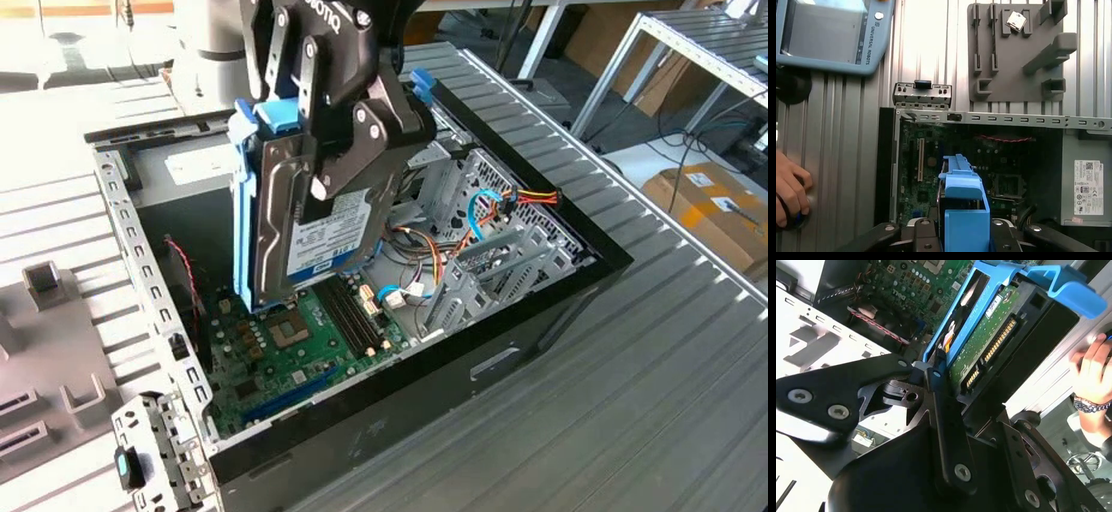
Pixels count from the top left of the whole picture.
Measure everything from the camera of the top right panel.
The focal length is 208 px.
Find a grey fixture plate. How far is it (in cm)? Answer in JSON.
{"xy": [1018, 52], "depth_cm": 45.3}
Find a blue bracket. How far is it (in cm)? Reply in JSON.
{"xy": [963, 205], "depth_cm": 11.4}
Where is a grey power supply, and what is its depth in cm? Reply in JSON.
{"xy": [1085, 178], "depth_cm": 29.4}
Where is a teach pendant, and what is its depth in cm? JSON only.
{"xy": [828, 32], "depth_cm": 42.0}
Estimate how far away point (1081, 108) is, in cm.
46.0
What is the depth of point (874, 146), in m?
0.445
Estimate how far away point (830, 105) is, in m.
0.443
